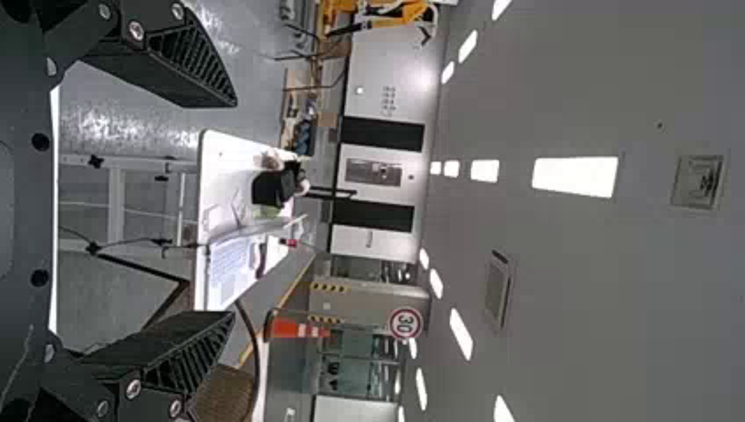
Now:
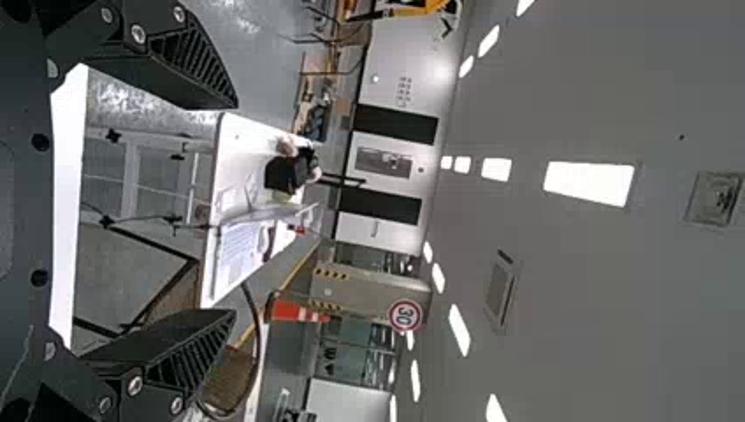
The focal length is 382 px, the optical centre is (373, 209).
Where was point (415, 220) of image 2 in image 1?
[409, 228]
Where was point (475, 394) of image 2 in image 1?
[482, 396]
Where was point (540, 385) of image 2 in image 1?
[545, 383]
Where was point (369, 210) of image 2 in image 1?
[363, 220]
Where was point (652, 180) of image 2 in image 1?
[636, 169]
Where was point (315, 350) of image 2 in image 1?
[318, 366]
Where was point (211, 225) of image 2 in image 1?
[199, 244]
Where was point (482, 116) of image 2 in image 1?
[467, 120]
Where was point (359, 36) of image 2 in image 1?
[339, 49]
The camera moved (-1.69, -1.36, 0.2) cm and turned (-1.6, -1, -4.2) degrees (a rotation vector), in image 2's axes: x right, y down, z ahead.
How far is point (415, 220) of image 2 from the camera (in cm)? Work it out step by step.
Match in image 1: (409, 228)
Lens distortion: small
Without the rotation = (409, 228) rotated by (1.6, 1, 4.2) degrees = (415, 220)
Shift in x = 415 - 415 = 0 px, too small to triangulate
Depth ≈ 970.5 cm
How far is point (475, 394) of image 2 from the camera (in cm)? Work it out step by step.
Match in image 1: (482, 396)
Lens distortion: small
Without the rotation = (482, 396) rotated by (1.6, 1, 4.2) degrees = (474, 391)
Shift in y = 391 - 394 = -3 px, too small to triangulate
Depth ≈ 443.9 cm
